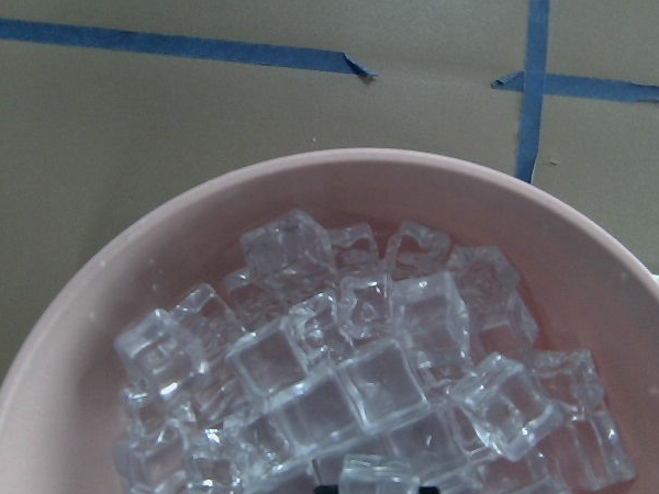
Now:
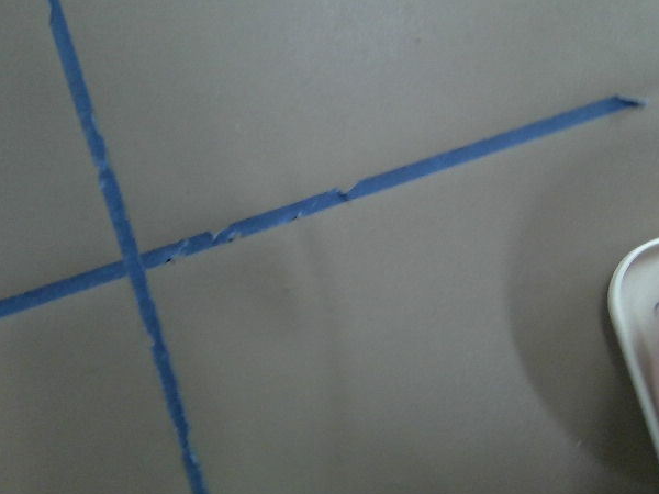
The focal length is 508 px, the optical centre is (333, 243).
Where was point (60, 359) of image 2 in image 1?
out of view
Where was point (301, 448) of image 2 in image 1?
out of view
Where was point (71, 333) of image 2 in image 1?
out of view
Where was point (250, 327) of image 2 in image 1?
out of view
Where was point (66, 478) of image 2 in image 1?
out of view
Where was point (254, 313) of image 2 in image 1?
out of view
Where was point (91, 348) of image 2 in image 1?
out of view
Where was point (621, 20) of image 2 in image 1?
out of view
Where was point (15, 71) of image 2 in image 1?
out of view
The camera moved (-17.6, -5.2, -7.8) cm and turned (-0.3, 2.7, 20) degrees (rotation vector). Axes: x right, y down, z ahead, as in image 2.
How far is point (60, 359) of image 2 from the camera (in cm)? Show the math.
Same point in image 1: out of view, so can't triangulate
Depth by eye ≈ 29.8 cm
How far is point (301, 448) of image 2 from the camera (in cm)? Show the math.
Same point in image 1: out of view, so can't triangulate
Depth by eye ≈ 30.0 cm
